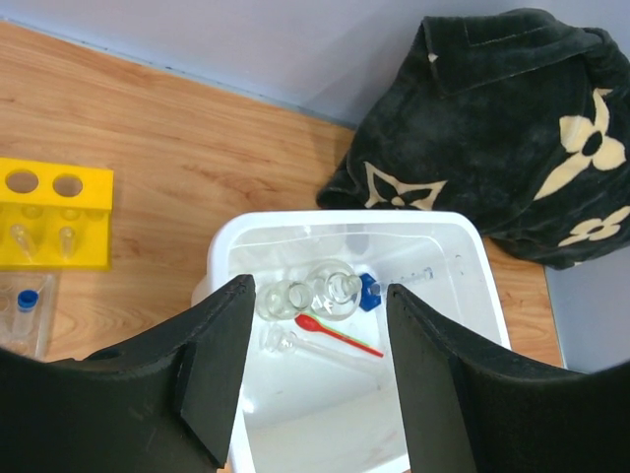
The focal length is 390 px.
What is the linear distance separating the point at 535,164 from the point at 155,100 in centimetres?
49.2

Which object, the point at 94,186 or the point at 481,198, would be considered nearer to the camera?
the point at 94,186

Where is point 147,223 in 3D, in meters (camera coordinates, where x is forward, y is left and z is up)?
(0.444, 0.202, 0.020)

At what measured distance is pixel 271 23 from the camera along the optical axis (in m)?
0.460

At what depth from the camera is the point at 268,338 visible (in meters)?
0.480

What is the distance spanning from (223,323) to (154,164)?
1.371ft

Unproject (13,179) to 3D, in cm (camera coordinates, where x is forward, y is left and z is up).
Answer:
(32.0, 26.0, 5.1)

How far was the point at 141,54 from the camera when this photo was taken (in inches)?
19.51

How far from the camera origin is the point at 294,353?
49.3 centimetres

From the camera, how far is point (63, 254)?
36.8cm

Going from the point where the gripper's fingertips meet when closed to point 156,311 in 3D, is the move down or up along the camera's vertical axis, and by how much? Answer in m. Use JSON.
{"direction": "down", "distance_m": 0.061}

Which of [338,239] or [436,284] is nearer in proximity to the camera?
[338,239]

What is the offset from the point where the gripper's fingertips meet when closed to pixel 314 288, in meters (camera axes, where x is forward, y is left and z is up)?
(0.336, 0.008, -0.042)

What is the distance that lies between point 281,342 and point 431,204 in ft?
0.939

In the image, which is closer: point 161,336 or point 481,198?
point 161,336

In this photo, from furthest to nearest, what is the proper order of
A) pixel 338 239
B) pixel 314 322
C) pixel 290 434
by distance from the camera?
pixel 314 322, pixel 290 434, pixel 338 239

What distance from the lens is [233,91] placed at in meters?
0.554

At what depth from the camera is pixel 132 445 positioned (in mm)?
61

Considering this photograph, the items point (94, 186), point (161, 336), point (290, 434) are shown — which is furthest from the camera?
point (290, 434)

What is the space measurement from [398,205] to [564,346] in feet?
1.974

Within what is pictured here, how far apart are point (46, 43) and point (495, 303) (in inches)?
23.70

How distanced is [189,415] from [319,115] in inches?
24.26

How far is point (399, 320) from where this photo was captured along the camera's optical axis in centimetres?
12.4

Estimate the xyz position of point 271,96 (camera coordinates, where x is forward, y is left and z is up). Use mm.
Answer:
(591, 77, 222)

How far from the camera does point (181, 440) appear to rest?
7.7 centimetres

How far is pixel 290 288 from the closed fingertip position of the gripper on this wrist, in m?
0.282

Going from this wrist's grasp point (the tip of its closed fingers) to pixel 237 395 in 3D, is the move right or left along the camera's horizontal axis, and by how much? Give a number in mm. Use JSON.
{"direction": "left", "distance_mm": 26}
